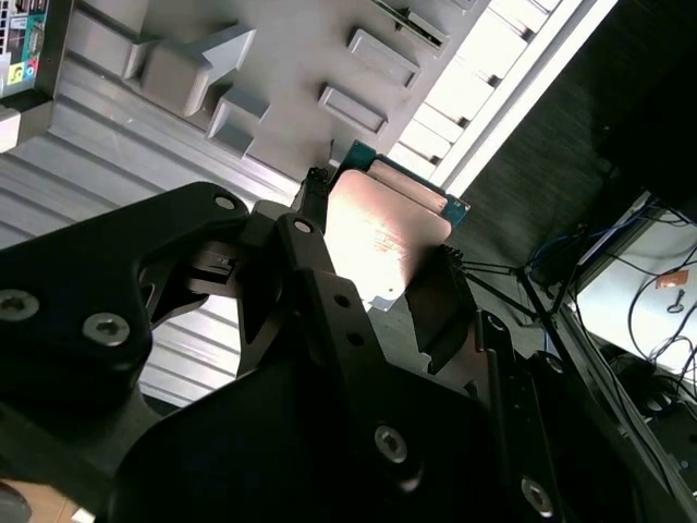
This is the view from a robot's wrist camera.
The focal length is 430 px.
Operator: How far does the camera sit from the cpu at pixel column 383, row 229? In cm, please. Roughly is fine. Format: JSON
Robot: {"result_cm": 14}
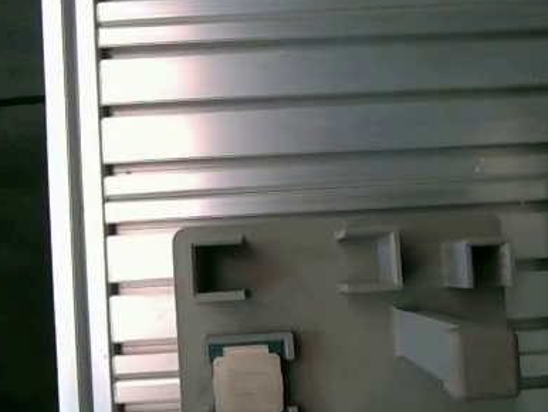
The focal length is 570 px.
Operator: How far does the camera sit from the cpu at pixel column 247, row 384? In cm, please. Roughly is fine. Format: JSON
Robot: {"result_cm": 35}
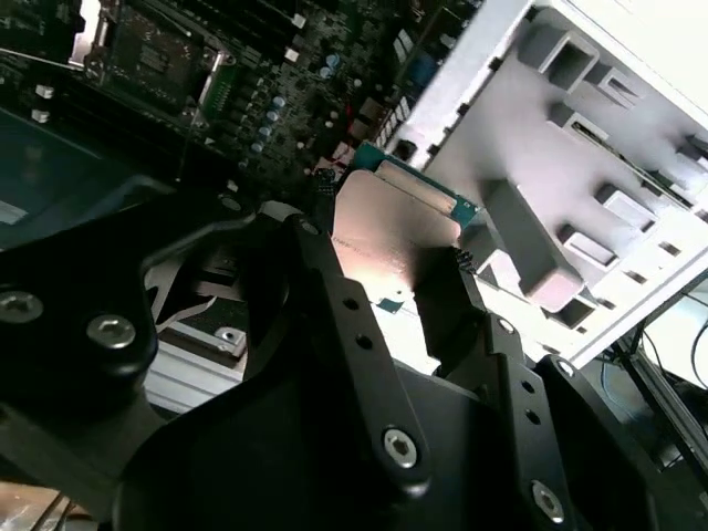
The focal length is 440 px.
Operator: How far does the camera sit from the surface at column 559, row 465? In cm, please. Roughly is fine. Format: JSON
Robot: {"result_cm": 8}
